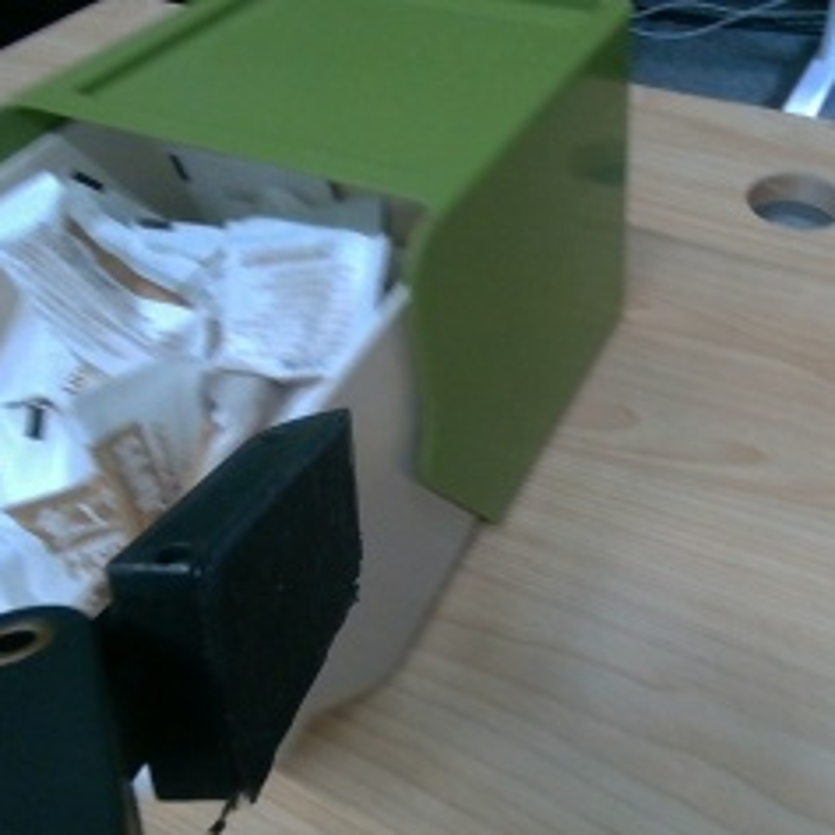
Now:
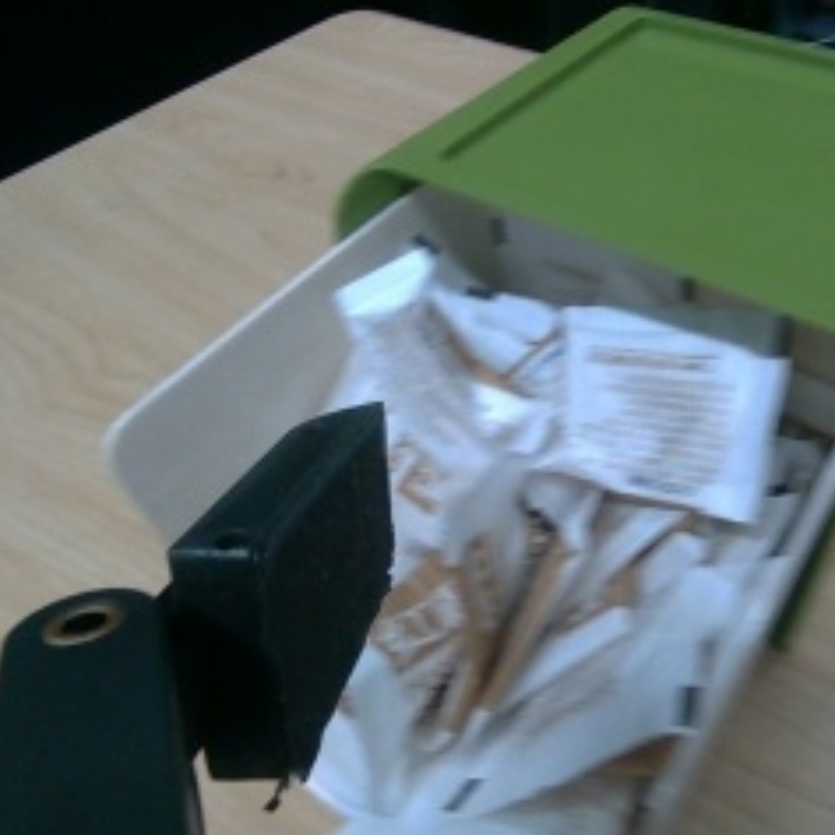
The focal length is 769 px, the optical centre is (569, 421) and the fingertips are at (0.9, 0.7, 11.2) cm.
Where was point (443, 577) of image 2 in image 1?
[103, 467]
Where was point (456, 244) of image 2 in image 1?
[125, 181]
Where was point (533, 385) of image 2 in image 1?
[198, 297]
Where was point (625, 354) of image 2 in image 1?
[267, 253]
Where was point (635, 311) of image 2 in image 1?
[277, 216]
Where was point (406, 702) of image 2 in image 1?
[71, 580]
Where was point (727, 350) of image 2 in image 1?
[344, 236]
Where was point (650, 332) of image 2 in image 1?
[290, 233]
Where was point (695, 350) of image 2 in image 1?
[320, 240]
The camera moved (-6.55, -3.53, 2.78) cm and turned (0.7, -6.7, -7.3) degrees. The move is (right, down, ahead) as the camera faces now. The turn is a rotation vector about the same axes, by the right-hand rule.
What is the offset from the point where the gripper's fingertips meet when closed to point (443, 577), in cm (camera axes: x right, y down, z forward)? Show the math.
In image 1: (103, 467)
Lens distortion: small
Corrected for the turn = (103, 467) rotated by (-0.7, 6.7, 7.3) degrees = (216, 423)
Parallax in x = 216 - 443 = -227 px
Pixels from centre = 216 - 569 = -353 px
Depth = (focal length * move right - pixels from centre * move ahead) / parallax = (769 * (-6.55) - (-353) * 2.78) / (-227) = (-5036.95 - (-981.34)) / (-227) = -4055.61 / (-227) = 17.9 cm
Right of the camera = (x - centre x) * depth / focal length = (443 - 569) * 17.9 / 769 = -2.9 cm
Down from the camera = (y - centre y) * depth / focal length = (577 - 421) * 17.9 / 769 = 3.6 cm
Offset = (right, down, depth) - fingertips = (-2.9, 3.6, 17.9) - (0.9, 0.7, 11.2) = (-3.8, 2.9, 6.7) cm
Between the fingers? no
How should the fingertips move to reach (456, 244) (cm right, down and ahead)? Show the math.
In image 1: (125, 181)
Lens distortion: small
Corrected for the turn = (125, 181) rotated by (-0.7, 6.7, 7.3) degrees = (270, 158)
Parallax in x = 270 - 456 = -186 px
Pixels from centre = 270 - 569 = -299 px
Depth = (focal length * move right - pixels from centre * move ahead) / parallax = (769 * (-6.55) - (-299) * 2.78) / (-186) = (-5036.95 - (-831.22)) / (-186) = -4205.73 / (-186) = 22.6 cm
Right of the camera = (x - centre x) * depth / focal length = (456 - 569) * 22.6 / 769 = -3.3 cm
Down from the camera = (y - centre y) * depth / focal length = (244 - 421) * 22.6 / 769 = -5.2 cm
Offset = (right, down, depth) - fingertips = (-3.3, -5.2, 22.6) - (0.9, 0.7, 11.2) = (-4.2, -5.9, 11.4) cm
Between the fingers? no
